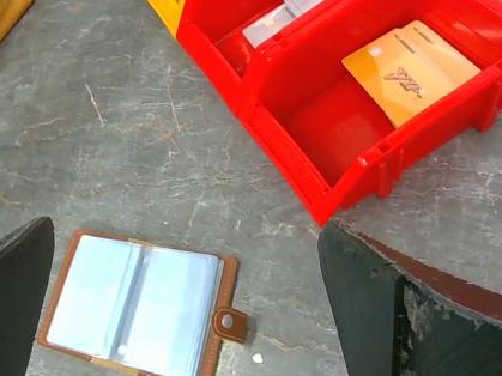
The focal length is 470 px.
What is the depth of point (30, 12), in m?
0.62
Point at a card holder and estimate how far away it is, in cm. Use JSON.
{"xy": [140, 309], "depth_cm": 37.5}
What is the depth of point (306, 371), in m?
0.32
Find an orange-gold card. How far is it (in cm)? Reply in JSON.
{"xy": [404, 82], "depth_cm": 36.0}
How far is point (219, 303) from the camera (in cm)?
35.8
